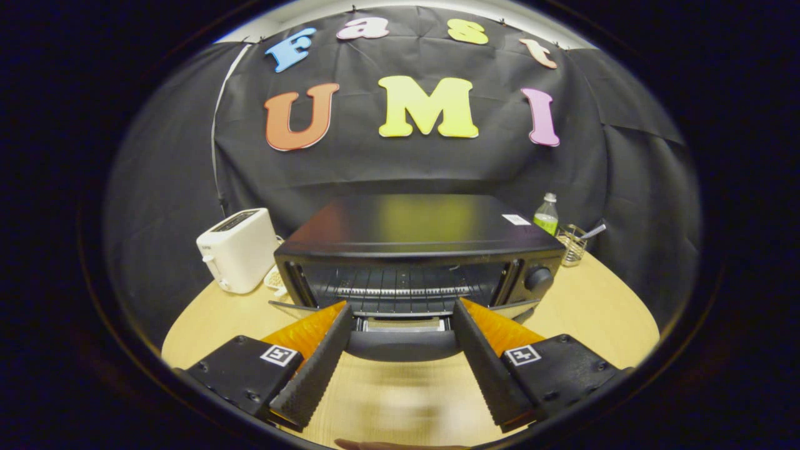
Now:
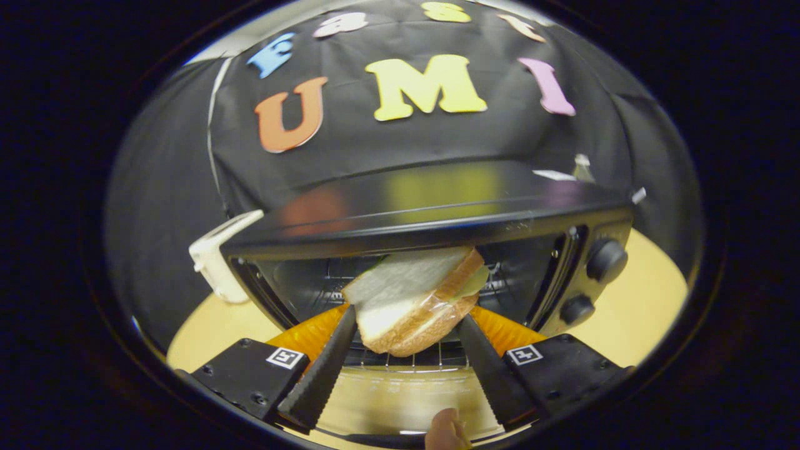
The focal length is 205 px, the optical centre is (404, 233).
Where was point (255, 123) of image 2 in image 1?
[263, 118]
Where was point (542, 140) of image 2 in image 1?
[522, 168]
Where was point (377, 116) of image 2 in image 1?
[381, 132]
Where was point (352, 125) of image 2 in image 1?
[356, 136]
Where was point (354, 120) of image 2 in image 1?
[359, 132]
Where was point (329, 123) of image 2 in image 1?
[335, 131]
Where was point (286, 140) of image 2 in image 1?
[291, 141]
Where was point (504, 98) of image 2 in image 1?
[496, 127]
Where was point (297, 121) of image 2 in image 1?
[305, 124]
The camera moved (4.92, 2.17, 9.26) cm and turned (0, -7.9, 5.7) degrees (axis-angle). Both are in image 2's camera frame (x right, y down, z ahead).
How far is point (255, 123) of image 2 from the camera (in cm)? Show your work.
In image 1: (263, 118)
Lens distortion: too large to triangulate
Estimated depth: about 52.7 cm
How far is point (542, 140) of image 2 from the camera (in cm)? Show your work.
In image 1: (522, 168)
Lens distortion: too large to triangulate
Estimated depth: about 48.5 cm
